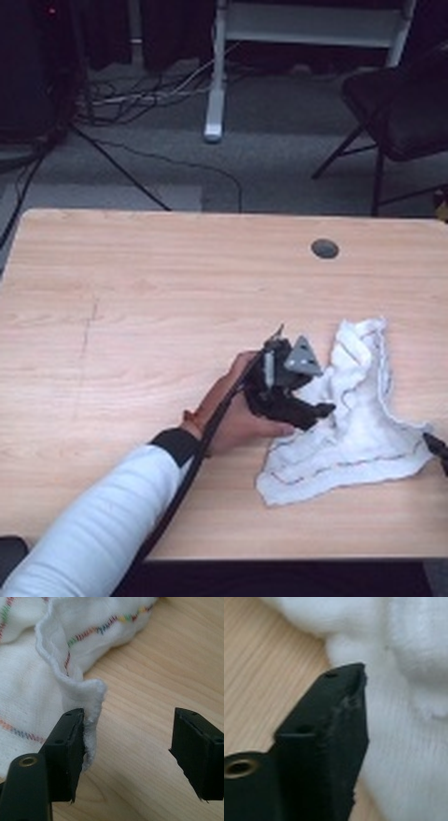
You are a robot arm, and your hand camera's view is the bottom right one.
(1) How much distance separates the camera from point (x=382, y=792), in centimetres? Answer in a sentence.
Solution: The z-distance from the camera to point (x=382, y=792) is 14.3 centimetres.
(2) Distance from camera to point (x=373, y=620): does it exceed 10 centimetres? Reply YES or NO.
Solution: YES.
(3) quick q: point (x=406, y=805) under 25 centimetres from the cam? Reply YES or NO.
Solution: YES.
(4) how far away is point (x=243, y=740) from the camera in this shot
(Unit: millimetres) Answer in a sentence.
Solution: The distance from the camera to point (x=243, y=740) is 168 millimetres.
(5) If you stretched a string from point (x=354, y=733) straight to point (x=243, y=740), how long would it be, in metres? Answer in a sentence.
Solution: Point (x=354, y=733) and point (x=243, y=740) sit about 0.083 metres from each other.
